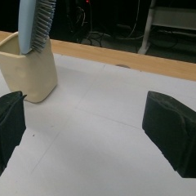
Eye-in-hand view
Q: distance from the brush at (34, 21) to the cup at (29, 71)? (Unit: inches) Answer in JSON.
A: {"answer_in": 3.3}
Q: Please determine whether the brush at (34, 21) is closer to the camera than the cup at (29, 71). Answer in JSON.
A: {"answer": true}
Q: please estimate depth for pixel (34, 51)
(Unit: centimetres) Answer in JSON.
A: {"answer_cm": 26.1}
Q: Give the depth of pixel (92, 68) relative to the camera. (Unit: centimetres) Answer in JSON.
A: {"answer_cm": 41.1}
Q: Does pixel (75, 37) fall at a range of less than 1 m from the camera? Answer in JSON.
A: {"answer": false}
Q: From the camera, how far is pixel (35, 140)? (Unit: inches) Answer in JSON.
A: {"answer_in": 10.8}
